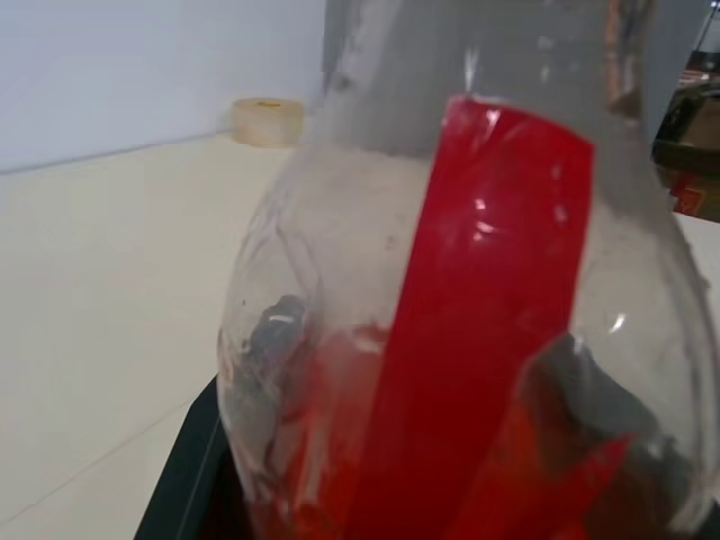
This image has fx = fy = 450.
<question>How far does the camera sit from the point at 129,150 (meters)? A rough figure will do.</question>
<answer>Maybe 0.55 m.</answer>
<question>Depth to the point at 186,453, please. Report lengths in meters. A rough figure will do.</question>
<answer>Depth: 0.07 m.</answer>
<question>please estimate depth for the point at 217,434
Report lengths in meters. A rough figure will do.</question>
<answer>It's about 0.07 m away.</answer>
<question>For this image, is the point at 331,360 less than 0.1 m away from the camera? Reply YES or NO.</question>
<answer>NO</answer>
